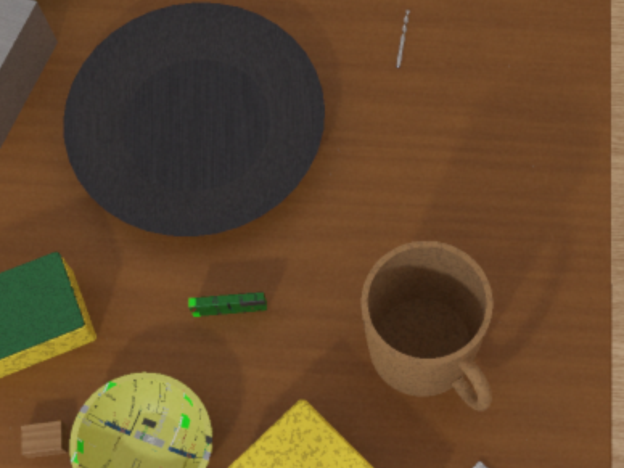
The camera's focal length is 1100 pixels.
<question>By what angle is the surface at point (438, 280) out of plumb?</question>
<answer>3°.</answer>
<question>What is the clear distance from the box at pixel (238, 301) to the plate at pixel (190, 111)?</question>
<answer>5.1 centimeters.</answer>
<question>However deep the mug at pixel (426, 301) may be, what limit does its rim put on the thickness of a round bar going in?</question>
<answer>7.9 centimeters.</answer>
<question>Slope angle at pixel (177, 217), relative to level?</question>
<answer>18°.</answer>
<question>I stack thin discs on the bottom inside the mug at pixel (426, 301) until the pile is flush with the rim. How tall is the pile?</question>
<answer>9.7 centimeters.</answer>
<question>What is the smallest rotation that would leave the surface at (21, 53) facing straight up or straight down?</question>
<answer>90°.</answer>
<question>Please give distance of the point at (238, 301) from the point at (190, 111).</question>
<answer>17.8 centimeters.</answer>
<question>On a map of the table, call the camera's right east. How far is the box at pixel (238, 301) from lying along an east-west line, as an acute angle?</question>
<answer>4°.</answer>
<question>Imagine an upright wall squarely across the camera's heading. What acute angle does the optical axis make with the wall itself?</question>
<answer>23°.</answer>
